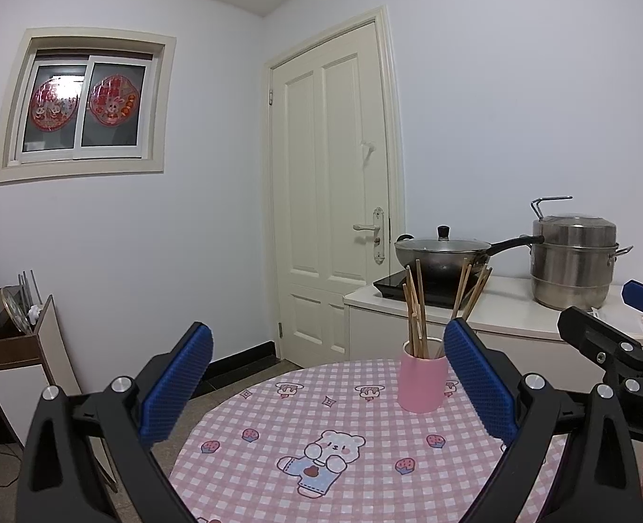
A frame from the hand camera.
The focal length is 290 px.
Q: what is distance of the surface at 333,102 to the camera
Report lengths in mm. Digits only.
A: 1368
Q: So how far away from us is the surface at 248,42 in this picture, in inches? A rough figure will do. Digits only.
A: 63
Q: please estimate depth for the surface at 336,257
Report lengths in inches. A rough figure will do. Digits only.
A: 60
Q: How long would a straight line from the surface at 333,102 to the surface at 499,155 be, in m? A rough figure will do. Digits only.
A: 0.89
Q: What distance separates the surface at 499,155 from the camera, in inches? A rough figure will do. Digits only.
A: 35
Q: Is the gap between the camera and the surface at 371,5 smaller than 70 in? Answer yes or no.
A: Yes.
